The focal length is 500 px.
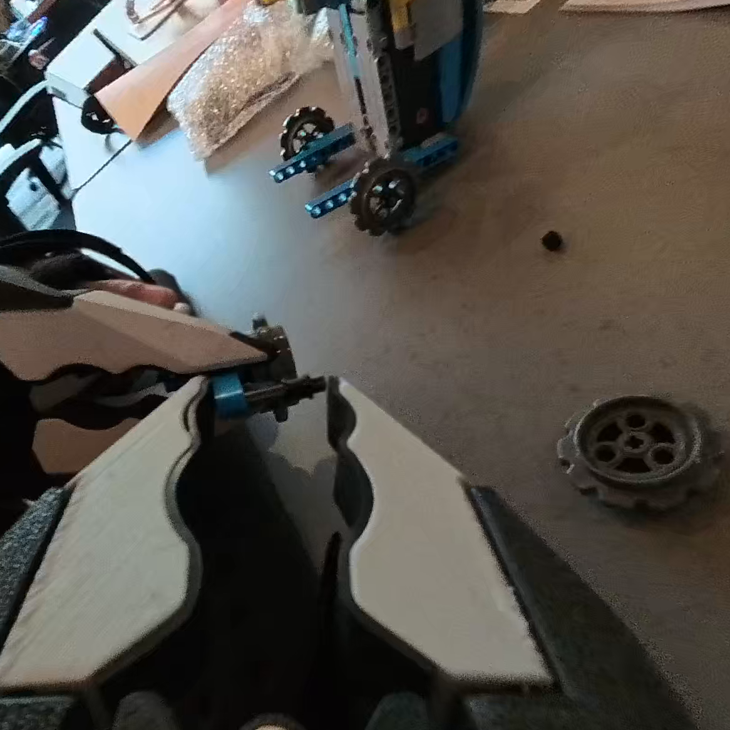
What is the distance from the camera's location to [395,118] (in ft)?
0.970

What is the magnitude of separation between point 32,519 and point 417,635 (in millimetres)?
65

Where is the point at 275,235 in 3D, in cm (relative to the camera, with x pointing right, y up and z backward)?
(-6.7, 8.6, -35.4)

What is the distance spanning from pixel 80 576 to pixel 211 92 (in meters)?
0.522

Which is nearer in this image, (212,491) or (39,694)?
(39,694)

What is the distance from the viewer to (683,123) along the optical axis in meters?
0.258

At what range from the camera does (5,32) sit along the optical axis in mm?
2377

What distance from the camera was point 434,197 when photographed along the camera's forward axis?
0.302m

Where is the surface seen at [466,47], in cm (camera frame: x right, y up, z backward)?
(4.4, 15.7, -29.6)

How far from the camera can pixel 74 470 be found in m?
0.170

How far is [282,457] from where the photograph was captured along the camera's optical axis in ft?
0.759

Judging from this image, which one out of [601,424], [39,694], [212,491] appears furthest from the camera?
[212,491]

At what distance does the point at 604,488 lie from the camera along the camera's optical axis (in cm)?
16.2

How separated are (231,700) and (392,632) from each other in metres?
0.122

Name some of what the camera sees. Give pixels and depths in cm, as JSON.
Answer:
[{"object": "beige table", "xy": [652, 159], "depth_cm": 25.2}, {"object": "beam", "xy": [228, 399], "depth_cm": 14.2}, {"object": "short black axle", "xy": [285, 394], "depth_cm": 14.9}, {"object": "loose grey toothed wheel", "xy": [640, 455], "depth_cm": 16.4}]

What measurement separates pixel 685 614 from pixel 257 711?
125 millimetres

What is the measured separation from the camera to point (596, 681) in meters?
0.063

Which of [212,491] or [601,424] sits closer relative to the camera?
[601,424]
